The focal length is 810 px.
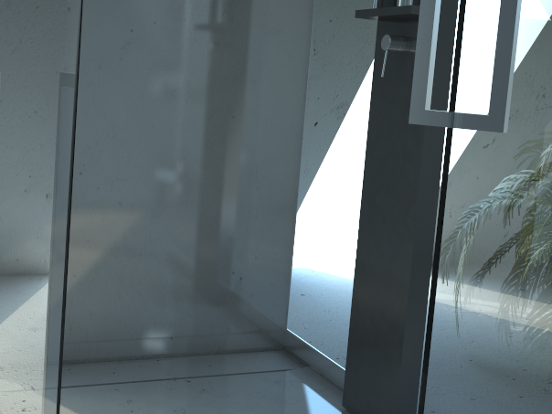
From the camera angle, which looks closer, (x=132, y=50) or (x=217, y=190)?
(x=132, y=50)

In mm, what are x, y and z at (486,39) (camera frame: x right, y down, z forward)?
(183, -145, 709)

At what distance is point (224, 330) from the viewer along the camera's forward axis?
2.64 meters

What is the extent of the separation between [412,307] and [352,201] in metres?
0.44

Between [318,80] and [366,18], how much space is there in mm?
464

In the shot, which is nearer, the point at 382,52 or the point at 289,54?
the point at 382,52

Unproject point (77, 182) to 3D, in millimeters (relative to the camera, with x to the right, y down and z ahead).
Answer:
(-582, -72, 2344)

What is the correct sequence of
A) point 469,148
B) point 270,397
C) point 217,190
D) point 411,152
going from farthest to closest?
point 217,190
point 270,397
point 411,152
point 469,148

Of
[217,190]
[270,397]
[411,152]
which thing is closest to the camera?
[411,152]

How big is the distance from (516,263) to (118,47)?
5.44 feet

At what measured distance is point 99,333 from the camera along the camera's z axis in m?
2.46

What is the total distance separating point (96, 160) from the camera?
2.36 meters

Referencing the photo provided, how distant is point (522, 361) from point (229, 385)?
1.46 meters

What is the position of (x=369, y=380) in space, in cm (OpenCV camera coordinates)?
(24, 45, 217)

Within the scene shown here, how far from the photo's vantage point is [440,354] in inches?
28.2

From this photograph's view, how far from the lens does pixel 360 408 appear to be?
2.21 meters

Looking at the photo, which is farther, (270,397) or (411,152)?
(270,397)

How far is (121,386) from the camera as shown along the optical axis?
2301mm

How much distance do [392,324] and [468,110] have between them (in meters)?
1.44

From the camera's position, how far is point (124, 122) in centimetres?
237

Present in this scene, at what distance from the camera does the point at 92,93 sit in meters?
2.32

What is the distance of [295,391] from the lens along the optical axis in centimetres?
239

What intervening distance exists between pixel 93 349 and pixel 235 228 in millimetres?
575
